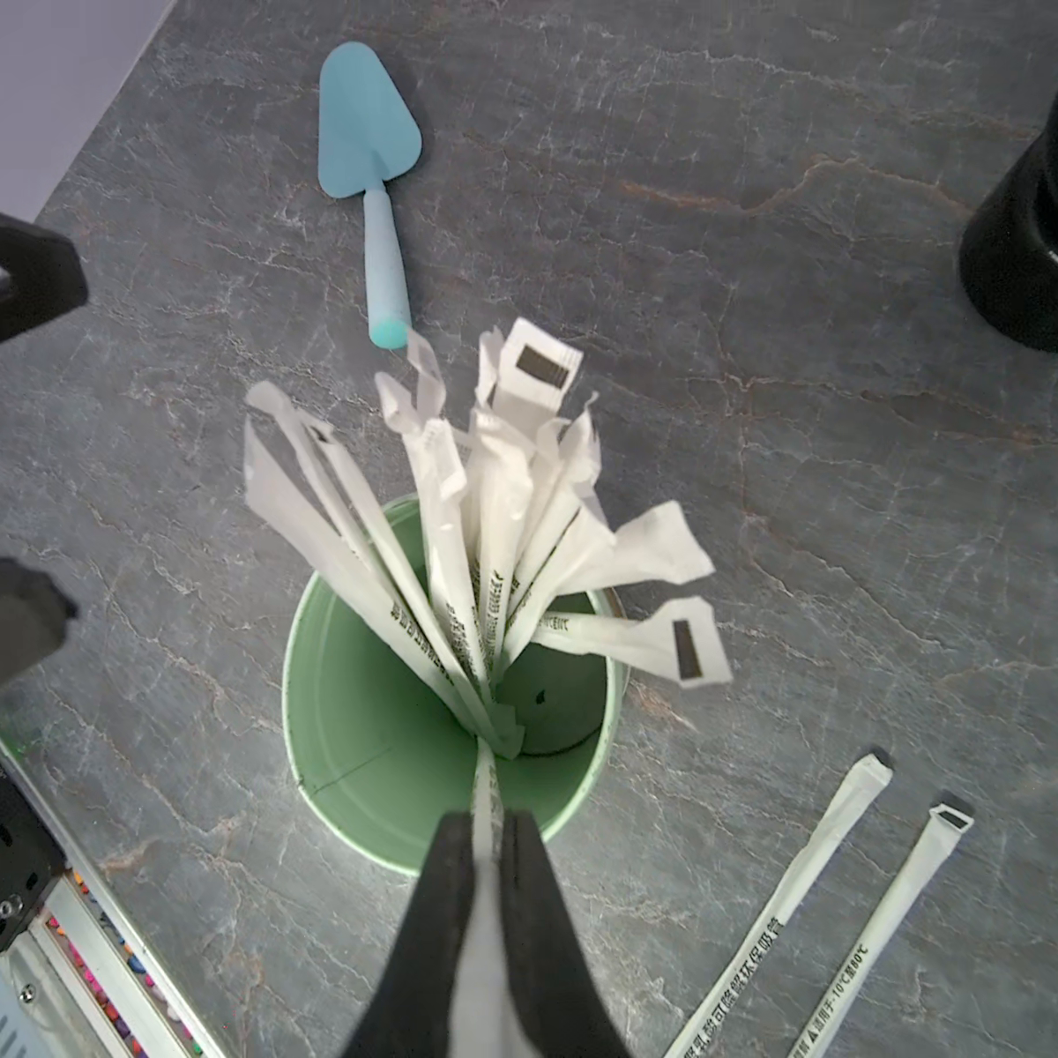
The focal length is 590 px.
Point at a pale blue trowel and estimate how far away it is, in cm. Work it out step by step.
Position in the image: (371, 137)
Endpoints: (367, 297), (372, 50)
Apparent size = √((372 - 367)² + (297 - 50)²) = 247 px
Actual size ≈ 16.2 cm
Distance from the camera = focal length × actual size / apparent size = 590 × 16.2 / 247 = 38.7 cm
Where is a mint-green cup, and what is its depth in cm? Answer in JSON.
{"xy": [377, 743], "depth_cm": 22.7}
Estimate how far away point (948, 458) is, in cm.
28.5
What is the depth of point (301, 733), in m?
0.19
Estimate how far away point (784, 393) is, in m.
0.31
